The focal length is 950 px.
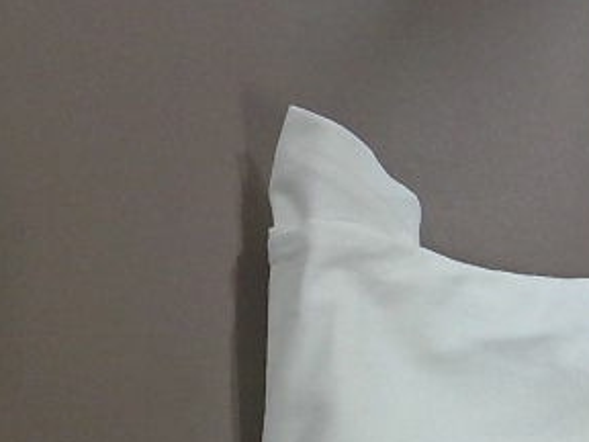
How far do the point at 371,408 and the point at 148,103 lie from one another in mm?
136

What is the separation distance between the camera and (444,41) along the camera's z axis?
1.305 ft

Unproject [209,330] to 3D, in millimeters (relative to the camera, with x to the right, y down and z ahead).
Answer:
(-29, 38, 328)

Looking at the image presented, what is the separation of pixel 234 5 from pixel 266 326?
0.413ft

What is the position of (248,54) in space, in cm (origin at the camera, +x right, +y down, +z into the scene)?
(-1.8, -6.3, 36.7)

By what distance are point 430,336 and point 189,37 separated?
0.469 feet

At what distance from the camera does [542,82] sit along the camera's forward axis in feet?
1.337

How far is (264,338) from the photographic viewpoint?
13.19 inches

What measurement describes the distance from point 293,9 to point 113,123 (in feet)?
0.292

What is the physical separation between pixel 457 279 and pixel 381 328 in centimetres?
3.9

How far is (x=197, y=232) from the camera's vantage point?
338 mm

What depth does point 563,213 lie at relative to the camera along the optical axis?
39.1cm

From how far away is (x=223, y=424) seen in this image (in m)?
0.320

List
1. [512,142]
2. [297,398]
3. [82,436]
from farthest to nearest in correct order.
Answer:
1. [512,142]
2. [297,398]
3. [82,436]

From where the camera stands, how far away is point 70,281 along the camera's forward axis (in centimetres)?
31.8

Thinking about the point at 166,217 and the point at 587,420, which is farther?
the point at 587,420

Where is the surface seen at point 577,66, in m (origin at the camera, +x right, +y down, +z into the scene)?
(0.119, -0.065, 0.416)

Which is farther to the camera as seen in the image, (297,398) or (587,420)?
(587,420)

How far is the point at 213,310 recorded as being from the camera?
0.331m

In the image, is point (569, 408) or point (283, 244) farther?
point (569, 408)

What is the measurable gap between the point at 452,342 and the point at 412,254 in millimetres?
36

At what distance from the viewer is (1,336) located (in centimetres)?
30.4

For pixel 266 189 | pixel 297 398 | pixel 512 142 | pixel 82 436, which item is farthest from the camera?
pixel 512 142
